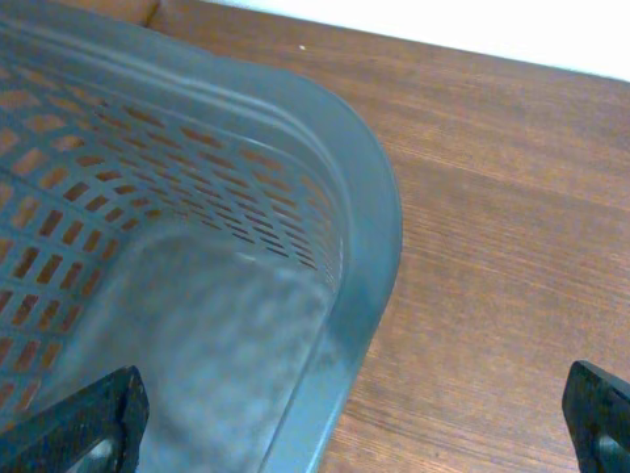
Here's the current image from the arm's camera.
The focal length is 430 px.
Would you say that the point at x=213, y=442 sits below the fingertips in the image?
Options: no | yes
yes
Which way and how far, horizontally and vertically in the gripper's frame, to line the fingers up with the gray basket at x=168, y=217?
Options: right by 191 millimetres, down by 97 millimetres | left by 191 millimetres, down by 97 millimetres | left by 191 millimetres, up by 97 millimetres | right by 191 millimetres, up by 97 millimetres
left by 191 millimetres, down by 97 millimetres
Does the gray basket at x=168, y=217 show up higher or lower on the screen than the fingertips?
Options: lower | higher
higher
